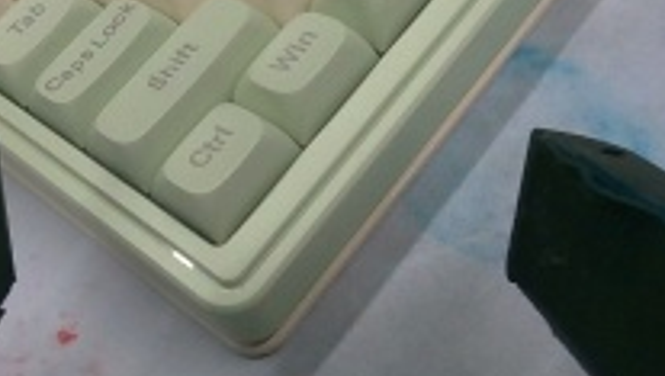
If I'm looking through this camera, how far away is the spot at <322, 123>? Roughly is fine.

128mm

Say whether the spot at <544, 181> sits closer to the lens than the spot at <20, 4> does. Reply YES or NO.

YES

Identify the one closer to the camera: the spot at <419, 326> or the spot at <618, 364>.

the spot at <618, 364>

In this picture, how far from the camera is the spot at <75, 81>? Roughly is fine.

131mm

